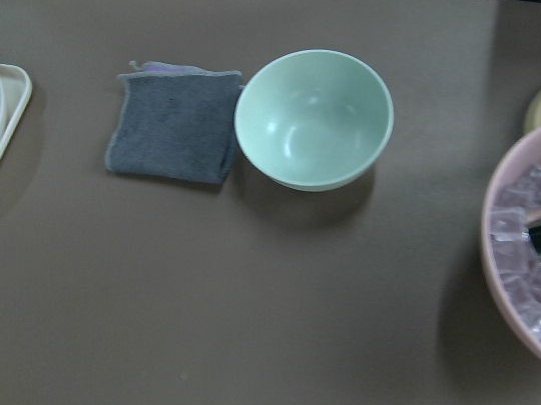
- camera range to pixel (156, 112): 47.8 cm
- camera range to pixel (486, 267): 31.7 cm
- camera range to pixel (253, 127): 41.6 cm
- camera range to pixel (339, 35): 48.6 cm
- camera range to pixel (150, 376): 39.1 cm
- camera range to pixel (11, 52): 55.3 cm
